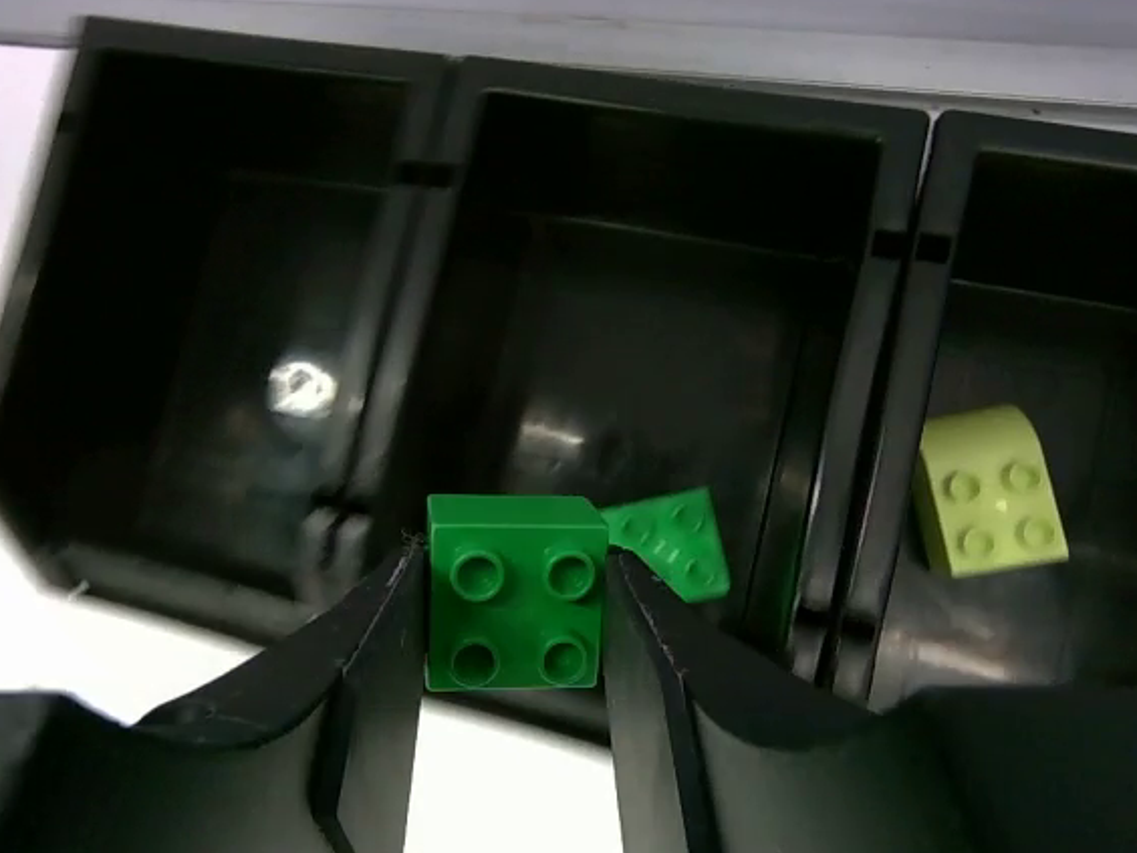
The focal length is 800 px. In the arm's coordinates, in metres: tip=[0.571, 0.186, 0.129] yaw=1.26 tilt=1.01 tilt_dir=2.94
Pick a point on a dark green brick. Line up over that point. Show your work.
Dark green brick: at (515, 589)
Going straight down, the gripper lands at: (513, 565)
Error right in the image ≈ 0.002 m
Error up in the image ≈ -0.004 m
Image right, in the arm's axes = (cos(yaw), sin(yaw)) = (cos(1.26), sin(1.26)) = (0.306, 0.952)
Image up, in the arm's axes = (-sin(yaw), cos(yaw)) = (-0.952, 0.306)
Move = error right × image right + error up × image up = 0.002 × (0.306, 0.952) + (-0.004) × (-0.952, 0.306) = (0.004, 0.001) m
Target = tip + move = (0.571, 0.186) + (0.004, 0.001) = (0.575, 0.187) m
Distance to move = √(0.004² + 0.001²) = 0.004 m
Lined up before the move (within 0.02 m)? 0.004 < 0.02, so yes
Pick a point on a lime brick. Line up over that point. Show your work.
Lime brick: at (986, 493)
Going straight down, the gripper lands at: (513, 565)
Error right in the image ≈ 0.119 m
Error up in the image ≈ 0.021 m
Image right, in the arm's axes = (cos(yaw), sin(yaw)) = (cos(1.26), sin(1.26)) = (0.306, 0.952)
Image up, in the arm's axes = (-sin(yaw), cos(yaw)) = (-0.952, 0.306)
Move = error right × image right + error up × image up = 0.119 × (0.306, 0.952) + 0.021 × (-0.952, 0.306) = (0.016, 0.120) m
Target = tip + move = (0.571, 0.186) + (0.016, 0.120) = (0.587, 0.306) m
Distance to move = √(0.016² + 0.120²) = 0.121 m
Lined up before the move (within 0.02 m)? 0.121 ≥ 0.02, so no
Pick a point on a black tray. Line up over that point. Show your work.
Black tray: at (440, 275)
Going straight down, the gripper lands at: (513, 565)
Error right in the image ≈ -0.026 m
Error up in the image ≈ 0.076 m
Image right, in the arm's axes = (cos(yaw), sin(yaw)) = (cos(1.26), sin(1.26)) = (0.306, 0.952)
Image up, in the arm's axes = (-sin(yaw), cos(yaw)) = (-0.952, 0.306)
Move = error right × image right + error up × image up = -0.026 × (0.306, 0.952) + 0.076 × (-0.952, 0.306) = (-0.080, -0.001) m
Target = tip + move = (0.571, 0.186) + (-0.080, -0.001) = (0.491, 0.185) m
Distance to move = √((-0.080)² + (-0.001)²) = 0.080 m
Lined up before the move (within 0.02 m)? 0.080 ≥ 0.02, so no
